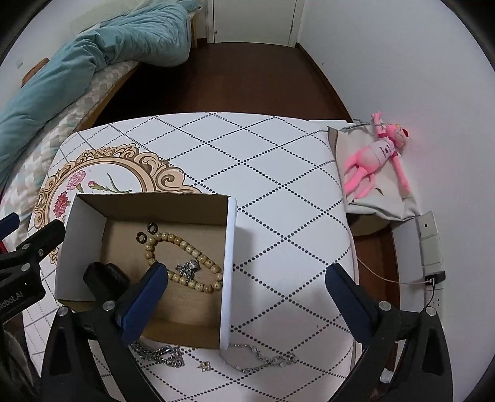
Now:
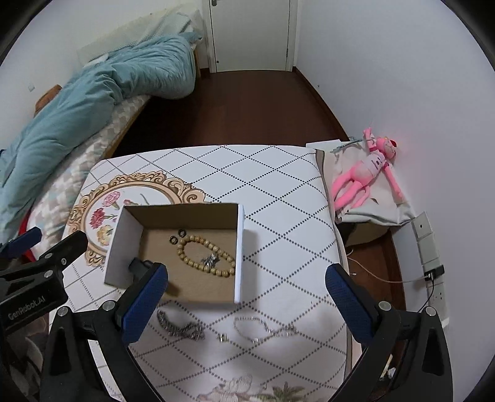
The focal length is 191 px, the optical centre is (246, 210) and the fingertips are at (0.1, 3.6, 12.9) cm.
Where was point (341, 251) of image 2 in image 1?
[354, 257]
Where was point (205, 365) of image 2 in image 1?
[186, 393]
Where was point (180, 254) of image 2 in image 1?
[150, 258]
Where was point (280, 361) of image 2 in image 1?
[274, 391]
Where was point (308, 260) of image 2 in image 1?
[317, 273]
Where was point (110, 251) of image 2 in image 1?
[61, 252]
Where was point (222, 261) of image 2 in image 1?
[204, 271]
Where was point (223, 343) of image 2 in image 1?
[206, 372]
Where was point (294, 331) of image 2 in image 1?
[293, 359]
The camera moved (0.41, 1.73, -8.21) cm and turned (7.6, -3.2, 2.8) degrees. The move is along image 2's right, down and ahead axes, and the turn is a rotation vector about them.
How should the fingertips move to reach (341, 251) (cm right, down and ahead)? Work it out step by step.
Match in image 1: (354, 257)
Lens distortion: too large to triangulate
Estimated depth ~ 29.6 cm
Right of the camera ~ 16.5 cm
Down from the camera ~ 7.1 cm
Offset = (right, down, depth) - fingertips = (16.5, 7.1, 29.6) - (0.1, 3.6, 12.9) = (16.4, 3.5, 16.7) cm
Between the fingers? no
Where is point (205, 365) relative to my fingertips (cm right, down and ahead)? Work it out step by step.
Match in image 1: (186, 393)
Lens distortion: too large to triangulate
Estimated depth ~ 18.8 cm
Right of the camera ~ -5.4 cm
Down from the camera ~ 20.8 cm
Offset = (right, down, depth) - fingertips = (-5.4, 20.8, 18.8) - (0.1, 3.6, 12.9) = (-5.5, 17.2, 5.9) cm
Between the fingers? no
